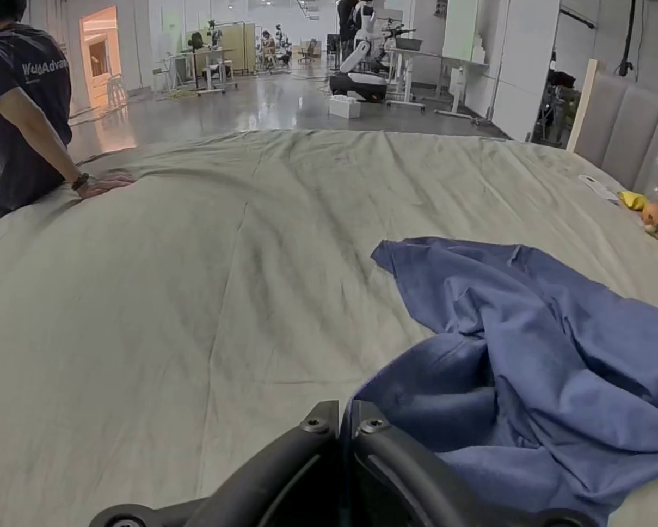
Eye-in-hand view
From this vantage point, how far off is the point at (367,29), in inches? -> about 115.4 inches
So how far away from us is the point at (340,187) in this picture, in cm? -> about 53.4 centimeters
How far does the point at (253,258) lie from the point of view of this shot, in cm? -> about 37.9 centimeters
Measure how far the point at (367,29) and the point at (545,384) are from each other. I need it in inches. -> about 155.1 inches
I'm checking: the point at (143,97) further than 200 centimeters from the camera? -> yes
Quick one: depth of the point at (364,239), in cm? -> about 41.1 centimeters
